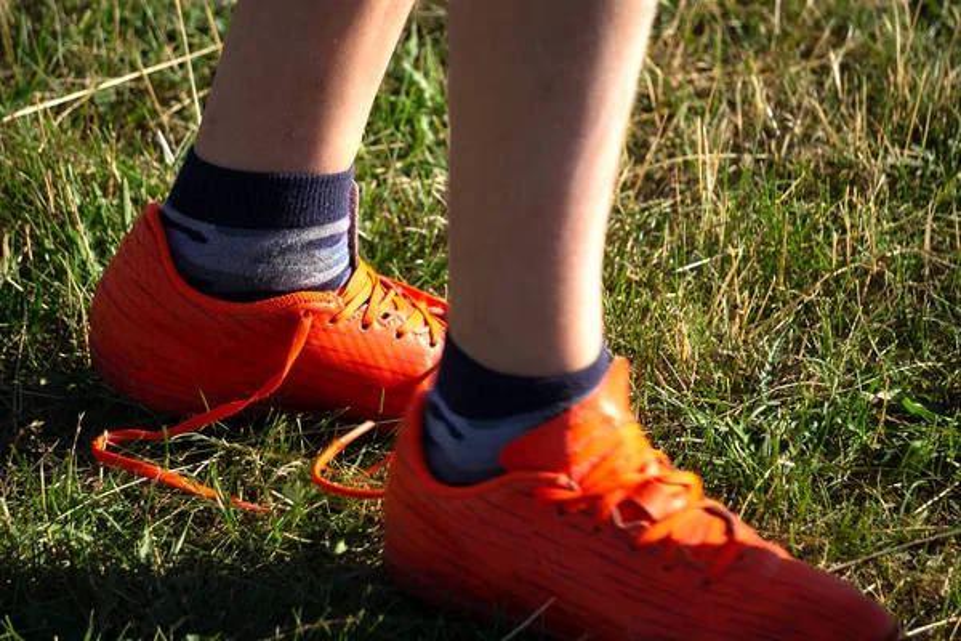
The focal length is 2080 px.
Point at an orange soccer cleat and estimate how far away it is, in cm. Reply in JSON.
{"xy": [257, 338], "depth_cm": 103.1}
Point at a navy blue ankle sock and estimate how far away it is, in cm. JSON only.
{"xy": [260, 229], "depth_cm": 102.1}
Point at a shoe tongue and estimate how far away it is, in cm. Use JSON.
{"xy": [575, 430], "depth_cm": 88.2}
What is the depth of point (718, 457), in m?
1.030
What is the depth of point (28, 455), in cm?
103.9
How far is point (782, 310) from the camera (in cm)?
114.5
